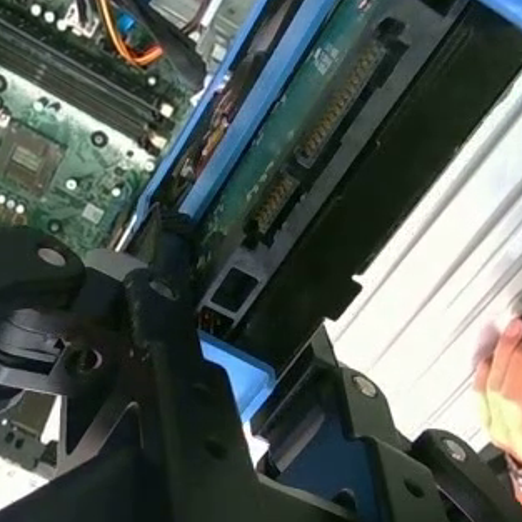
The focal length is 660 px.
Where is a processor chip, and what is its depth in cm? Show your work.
Pixel: (25, 157)
Opposite edges: (13, 180), (39, 133)
Size in pixels = √((39 - 13)² + (180 - 133)²) = 54 px
Real size ≈ 3.9 cm
Depth = focal length × real size / size in pixels = 660 × 3.9 / 54 = 47.7 cm
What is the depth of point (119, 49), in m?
0.39
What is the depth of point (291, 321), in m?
0.13
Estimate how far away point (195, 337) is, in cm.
10.3
